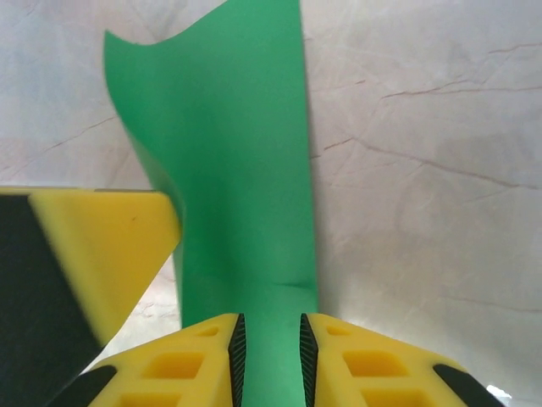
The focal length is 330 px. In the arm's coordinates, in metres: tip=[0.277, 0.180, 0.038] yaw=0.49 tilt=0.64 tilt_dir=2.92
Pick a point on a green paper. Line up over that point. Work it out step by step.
Green paper: pixel (209, 99)
Spot straight below the gripper: (311, 299)
Gap right in the picture: about -0.043 m
Gap up in the picture: about 0.075 m
Picture right, in the arm's axes = (cos(yaw), sin(yaw)) = (cos(0.49), sin(0.49)) = (0.882, 0.471)
Picture up, in the arm's axes = (-sin(yaw), cos(yaw)) = (-0.471, 0.882)
Move = gap right * picture right + gap up * picture up = -0.043 * (0.882, 0.471) + 0.075 * (-0.471, 0.882) = (-0.073, 0.046) m
New position = tip + move = (0.277, 0.180) + (-0.073, 0.046) = (0.204, 0.226) m
Length of the move = sqrt((-0.073)^2 + 0.046^2) = 0.086 m
Already lined up (within 0.02 m)? 0.086 >= 0.02, so no
